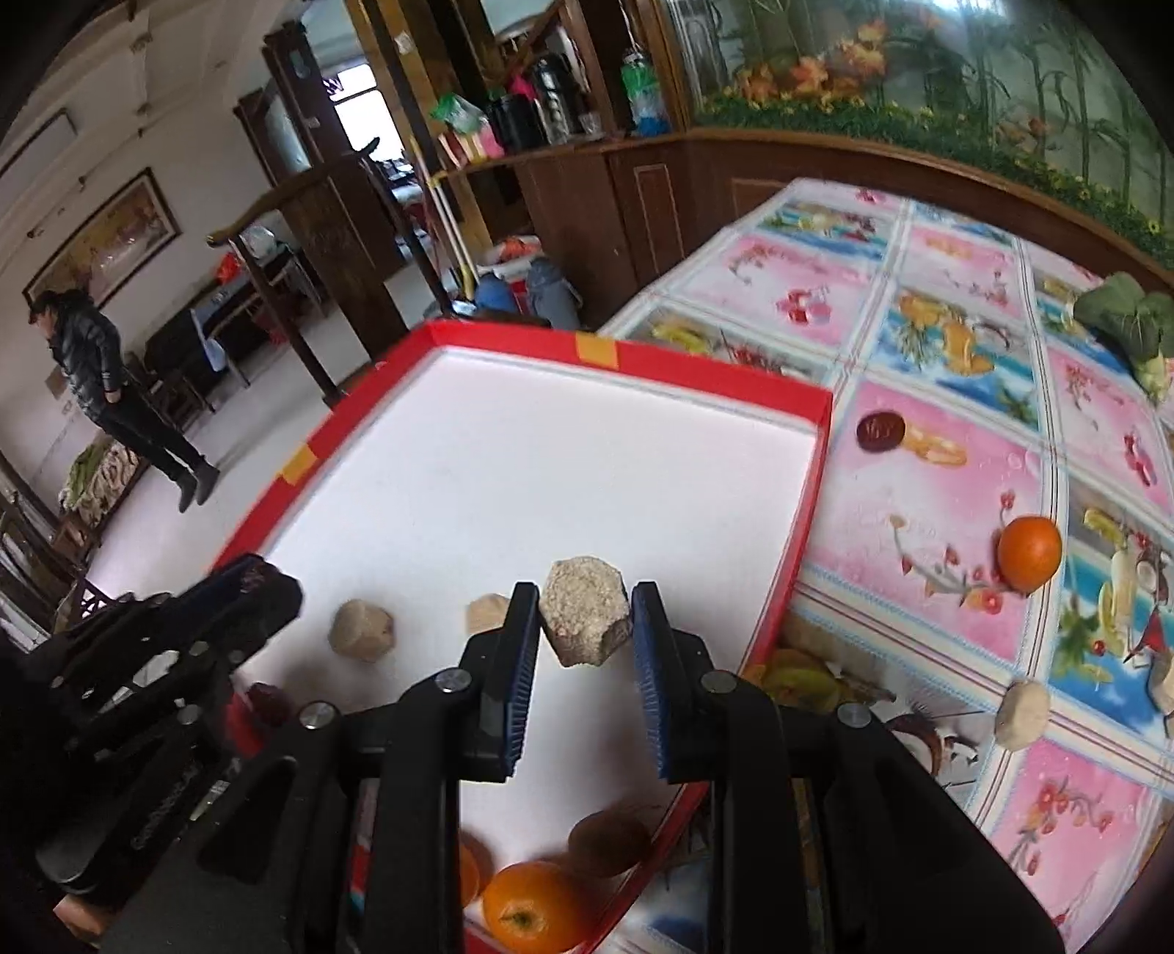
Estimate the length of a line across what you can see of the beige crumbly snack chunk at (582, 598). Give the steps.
Physical size ~ 3.0 cm
Endpoints: (573, 557), (597, 666)
Size in the image = sqrt((597 - 573)**2 + (666 - 557)**2) = 112 px
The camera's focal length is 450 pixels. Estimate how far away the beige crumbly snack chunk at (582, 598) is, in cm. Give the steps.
Distance from the camera = focal length * physical size / size in the image = 450 * 3.0 / 112 = 12.1 cm
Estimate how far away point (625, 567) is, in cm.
17.8
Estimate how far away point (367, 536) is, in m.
0.22
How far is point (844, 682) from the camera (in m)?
0.13
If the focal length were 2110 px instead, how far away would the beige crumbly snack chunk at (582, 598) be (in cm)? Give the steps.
Distance from the camera = focal length * physical size / size in the image = 2110 * 3.0 / 112 = 56.5 cm
